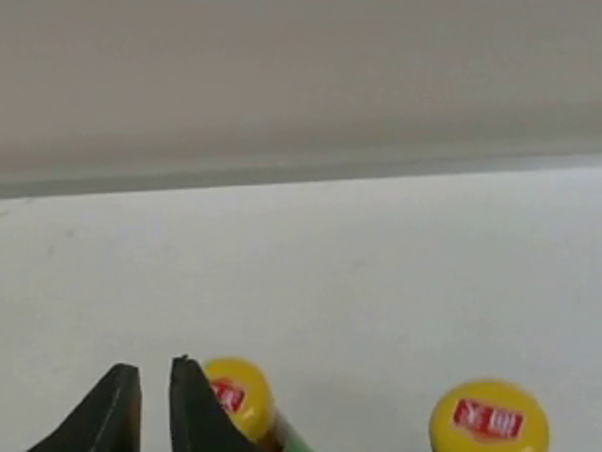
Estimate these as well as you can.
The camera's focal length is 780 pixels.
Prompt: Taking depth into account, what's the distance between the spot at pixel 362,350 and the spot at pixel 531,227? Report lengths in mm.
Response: About 139 millimeters

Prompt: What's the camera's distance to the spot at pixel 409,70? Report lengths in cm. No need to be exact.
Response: About 57 centimeters

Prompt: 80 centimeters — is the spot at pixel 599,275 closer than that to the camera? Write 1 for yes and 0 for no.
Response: 1

